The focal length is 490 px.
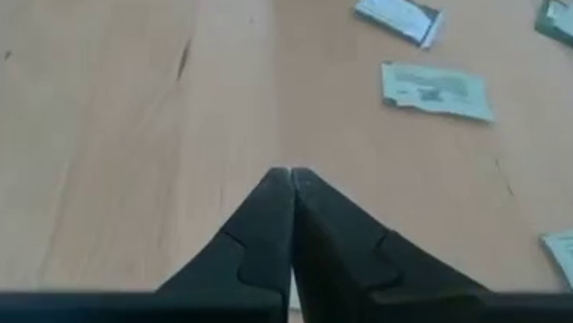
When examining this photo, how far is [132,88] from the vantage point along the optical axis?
0.782 ft

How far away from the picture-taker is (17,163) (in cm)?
20.4

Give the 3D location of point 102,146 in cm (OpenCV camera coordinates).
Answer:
(-8.4, -0.7, 21.7)

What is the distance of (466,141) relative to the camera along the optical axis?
10.42 inches

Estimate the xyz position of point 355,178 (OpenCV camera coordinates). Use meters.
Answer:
(0.032, 0.007, 0.237)

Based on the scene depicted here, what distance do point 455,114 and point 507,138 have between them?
0.029 metres

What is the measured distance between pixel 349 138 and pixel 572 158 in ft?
0.401

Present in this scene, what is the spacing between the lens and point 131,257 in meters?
0.193

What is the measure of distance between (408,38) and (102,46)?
0.595 feet

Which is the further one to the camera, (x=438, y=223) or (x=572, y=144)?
(x=572, y=144)

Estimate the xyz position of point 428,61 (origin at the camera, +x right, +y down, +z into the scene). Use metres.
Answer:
(0.084, -0.060, 0.296)

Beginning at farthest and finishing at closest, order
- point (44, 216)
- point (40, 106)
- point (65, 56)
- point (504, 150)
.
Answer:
point (504, 150) → point (65, 56) → point (40, 106) → point (44, 216)

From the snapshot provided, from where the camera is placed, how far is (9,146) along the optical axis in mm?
207

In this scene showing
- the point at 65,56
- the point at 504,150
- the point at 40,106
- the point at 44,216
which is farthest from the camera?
the point at 504,150

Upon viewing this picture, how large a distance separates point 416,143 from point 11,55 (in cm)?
21.2

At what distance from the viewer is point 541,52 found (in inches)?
12.73

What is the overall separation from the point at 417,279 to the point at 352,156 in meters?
0.181

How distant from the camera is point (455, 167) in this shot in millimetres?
253

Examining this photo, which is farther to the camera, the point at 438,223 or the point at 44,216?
the point at 438,223

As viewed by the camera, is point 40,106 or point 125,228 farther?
point 40,106

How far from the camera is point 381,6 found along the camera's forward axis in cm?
31.3

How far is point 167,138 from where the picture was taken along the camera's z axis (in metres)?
0.227

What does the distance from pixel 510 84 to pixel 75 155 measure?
0.246 metres
